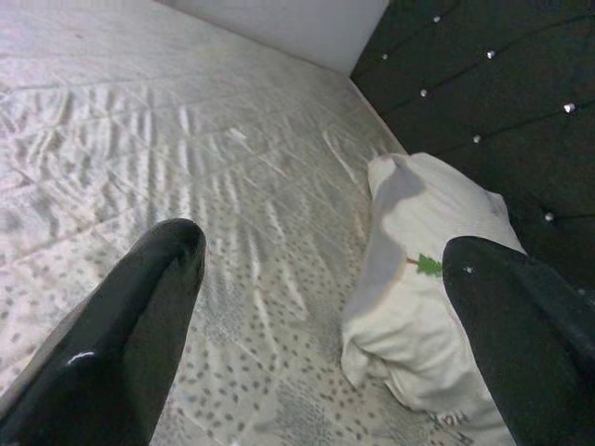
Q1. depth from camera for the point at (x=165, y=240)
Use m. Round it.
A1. That's 0.08 m.

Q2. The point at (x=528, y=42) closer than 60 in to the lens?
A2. Yes

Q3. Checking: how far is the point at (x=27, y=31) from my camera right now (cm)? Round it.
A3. The depth is 68 cm.

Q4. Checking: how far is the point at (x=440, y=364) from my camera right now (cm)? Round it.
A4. Maybe 45 cm.

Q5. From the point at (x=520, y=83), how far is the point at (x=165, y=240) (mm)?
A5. Roughly 1042 mm.

